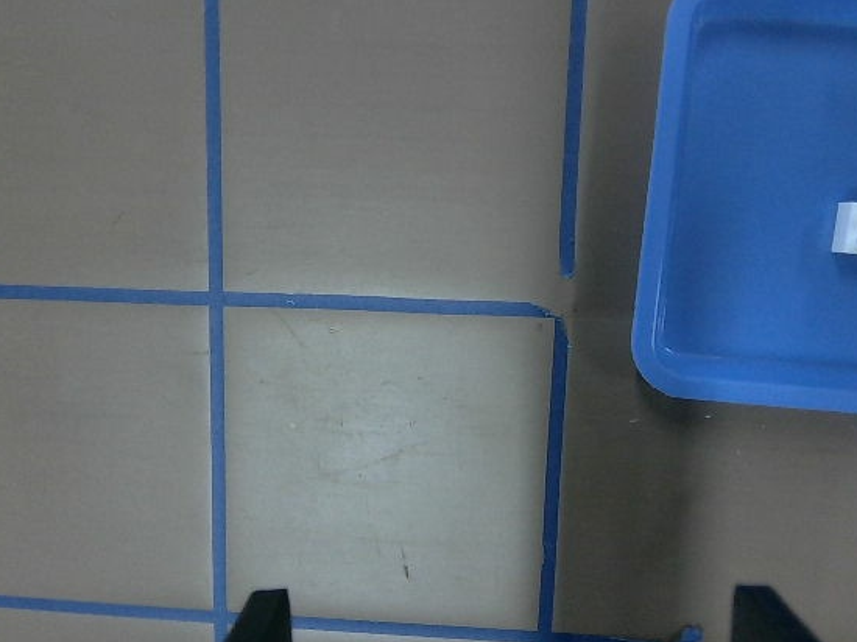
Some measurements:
how much to move the arm left or right and up or down so it lines up with the blue tray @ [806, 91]
Round it. Use a full sentence.

For the TCP to aim directly at the blue tray, the required in-plane correction is 21 centimetres to the right and 18 centimetres up.

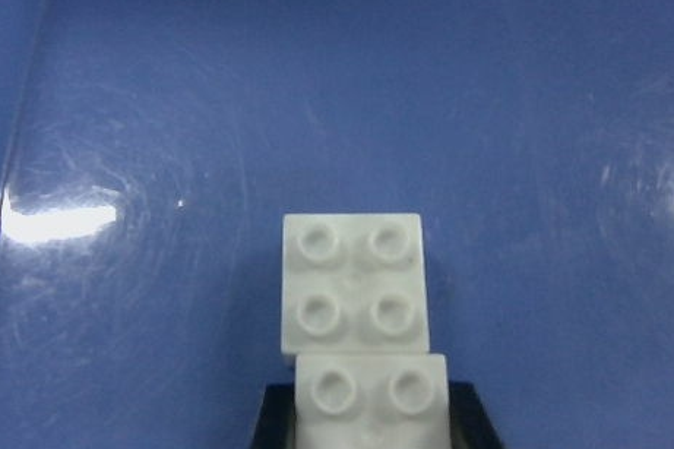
how much to move the arm left or right and up or down so it lines up with the blue tray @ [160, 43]
Round it. Use a full sentence.

For the TCP to aim directly at the blue tray, the required in-plane correction is 6 centimetres to the left and 9 centimetres up.

